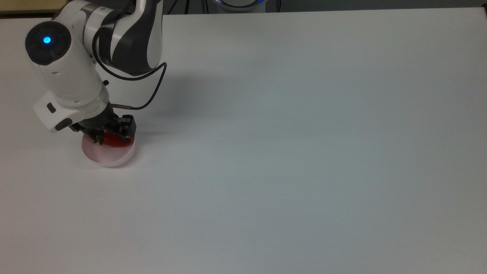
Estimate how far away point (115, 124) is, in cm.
80.3
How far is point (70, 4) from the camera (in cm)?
64.3
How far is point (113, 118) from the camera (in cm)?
79.1
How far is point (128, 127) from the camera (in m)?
0.808
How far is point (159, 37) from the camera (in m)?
0.669
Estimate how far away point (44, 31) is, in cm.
57.5
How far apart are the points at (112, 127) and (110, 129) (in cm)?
0.5
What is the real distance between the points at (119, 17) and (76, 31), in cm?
7.4
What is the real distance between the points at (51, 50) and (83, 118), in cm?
16.4
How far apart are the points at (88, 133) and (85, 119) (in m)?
0.137
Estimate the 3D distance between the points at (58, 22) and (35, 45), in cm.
5.0
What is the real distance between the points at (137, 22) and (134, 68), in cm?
7.6
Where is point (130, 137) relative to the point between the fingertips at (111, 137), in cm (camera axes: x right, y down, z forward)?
4.7, 0.0, -0.6
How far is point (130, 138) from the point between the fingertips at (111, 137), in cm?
4.8
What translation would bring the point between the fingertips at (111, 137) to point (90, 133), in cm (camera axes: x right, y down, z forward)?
-3.2, -0.8, -3.8
